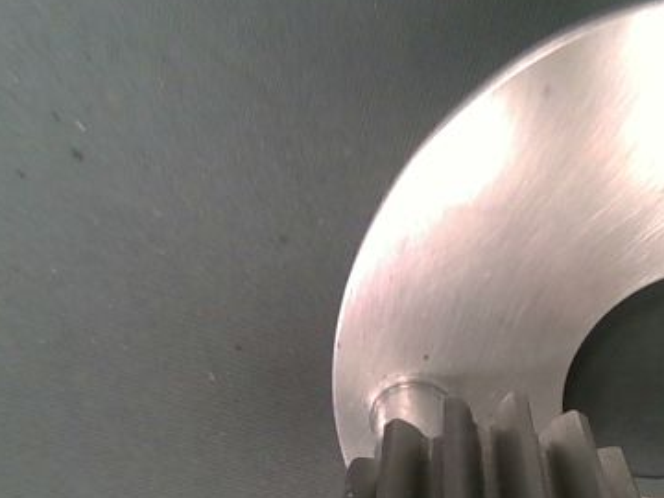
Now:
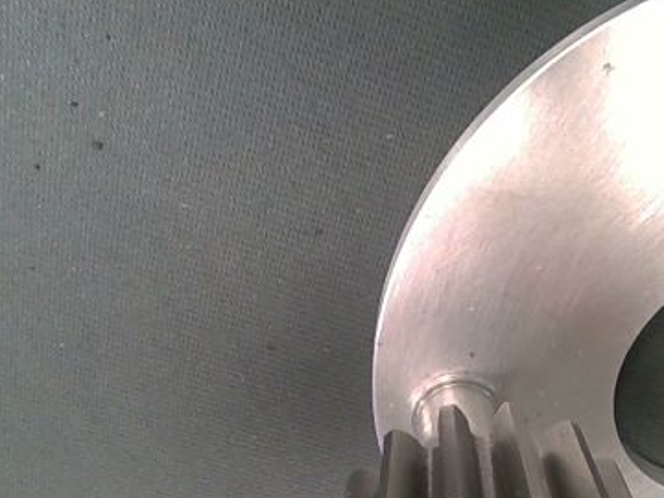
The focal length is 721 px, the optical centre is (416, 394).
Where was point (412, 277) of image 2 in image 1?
[368, 282]
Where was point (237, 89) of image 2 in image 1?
[206, 106]
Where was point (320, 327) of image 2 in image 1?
[284, 329]
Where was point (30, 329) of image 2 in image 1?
[12, 326]
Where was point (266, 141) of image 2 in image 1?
[234, 154]
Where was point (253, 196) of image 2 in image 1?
[222, 205]
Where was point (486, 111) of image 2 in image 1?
[436, 130]
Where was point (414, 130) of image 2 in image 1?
[370, 146]
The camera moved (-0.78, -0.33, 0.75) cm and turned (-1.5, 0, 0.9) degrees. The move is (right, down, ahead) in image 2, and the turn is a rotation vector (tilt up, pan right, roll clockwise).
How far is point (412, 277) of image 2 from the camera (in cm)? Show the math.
Match in image 1: (368, 282)
Lens distortion: small
Corrected for the turn = (368, 282) rotated by (1.5, 0, -0.9) degrees = (366, 263)
Parallax in x = 366 - 412 = -46 px
Pixels from centre = 366 - 416 = -50 px
Depth = (focal length * move right - pixels from centre * move ahead) / parallax = (721 * (-0.78) - (-50) * 0.75) / (-46) = (-562.38 - (-37.5)) / (-46) = -524.88 / (-46) = 11.4 cm
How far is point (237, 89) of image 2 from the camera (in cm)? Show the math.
Match in image 1: (206, 106)
Lens distortion: small
Corrected for the turn = (206, 106) rotated by (1.5, 0, -0.9) degrees = (199, 87)
Parallax in x = 199 - 237 = -38 px
Pixels from centre = 199 - 416 = -217 px
Depth = (focal length * move right - pixels from centre * move ahead) / parallax = (721 * (-0.78) - (-217) * 0.75) / (-38) = (-562.38 - (-162.75)) / (-38) = -399.63 / (-38) = 10.5 cm
